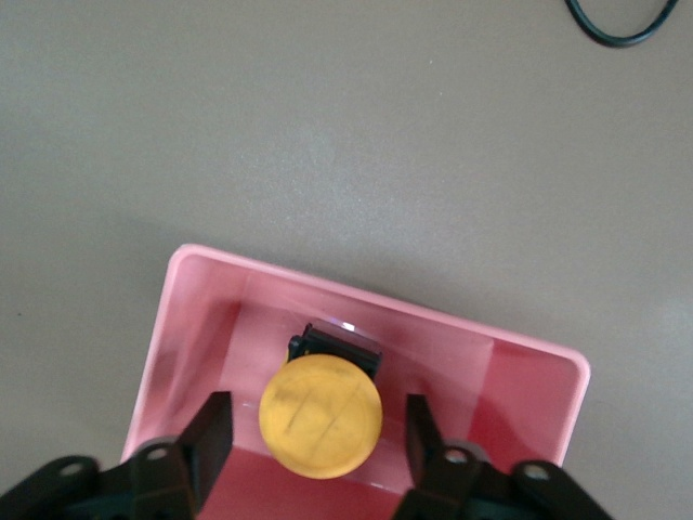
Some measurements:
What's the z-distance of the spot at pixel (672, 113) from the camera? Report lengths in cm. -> That's 20.0 centimetres.
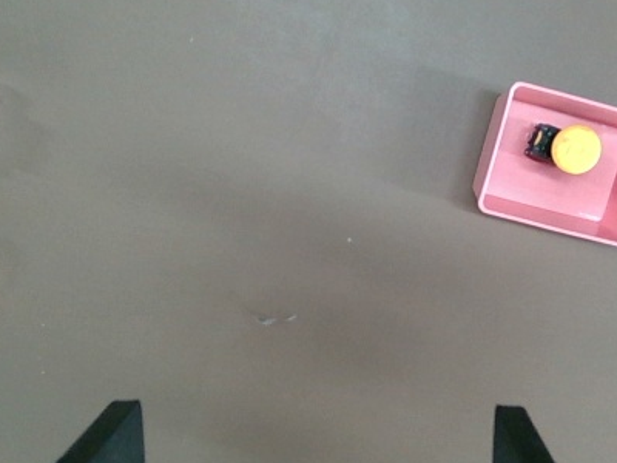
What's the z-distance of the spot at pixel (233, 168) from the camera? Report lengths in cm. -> That's 55.7 centimetres.
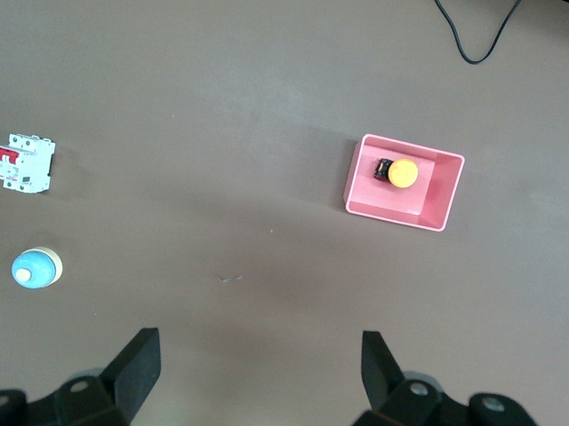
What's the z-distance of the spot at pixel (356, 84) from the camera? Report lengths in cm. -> That's 51.2 centimetres.
